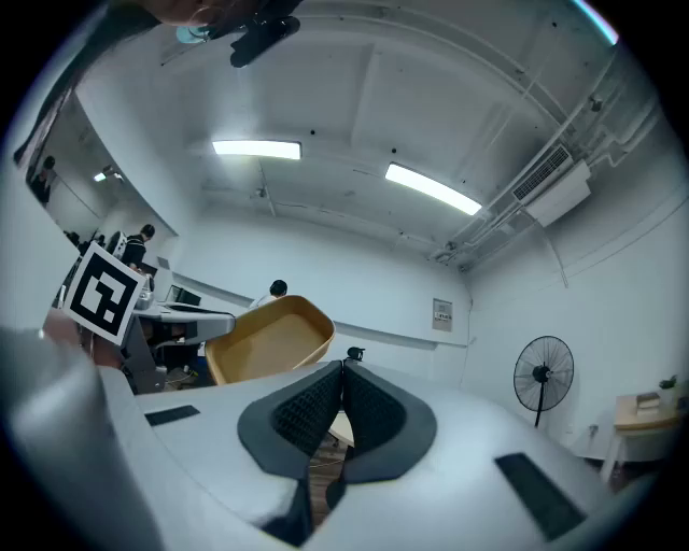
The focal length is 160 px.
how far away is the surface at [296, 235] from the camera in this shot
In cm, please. approximately 281.9 cm
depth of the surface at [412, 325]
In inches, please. approximately 100.5 in
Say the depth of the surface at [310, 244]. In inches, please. approximately 109.9 in
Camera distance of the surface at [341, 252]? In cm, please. approximately 282.6 cm
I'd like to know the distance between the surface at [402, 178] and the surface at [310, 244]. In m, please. approximately 1.813 m
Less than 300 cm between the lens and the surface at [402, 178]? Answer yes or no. yes
